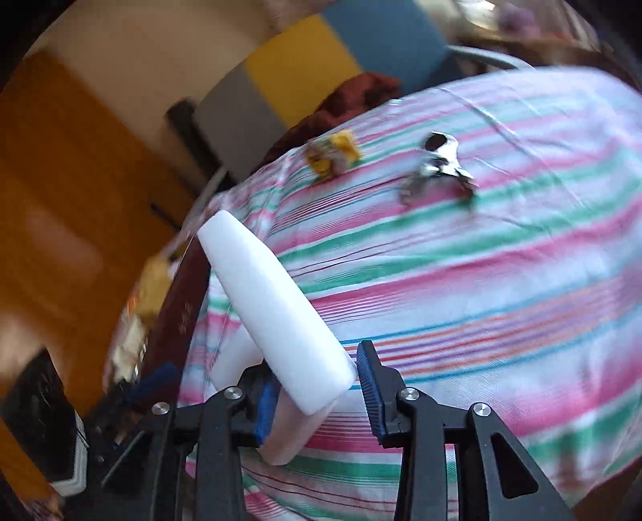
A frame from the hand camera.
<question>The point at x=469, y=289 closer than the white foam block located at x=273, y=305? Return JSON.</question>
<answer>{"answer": false}</answer>
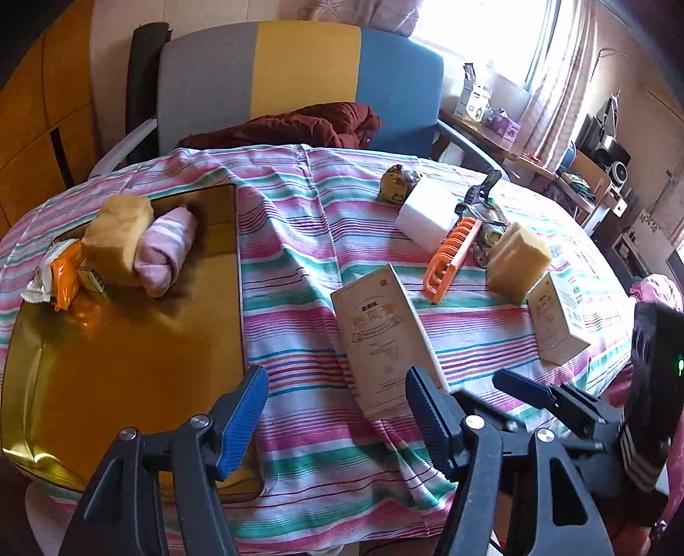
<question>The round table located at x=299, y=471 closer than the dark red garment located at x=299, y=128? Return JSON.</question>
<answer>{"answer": true}</answer>
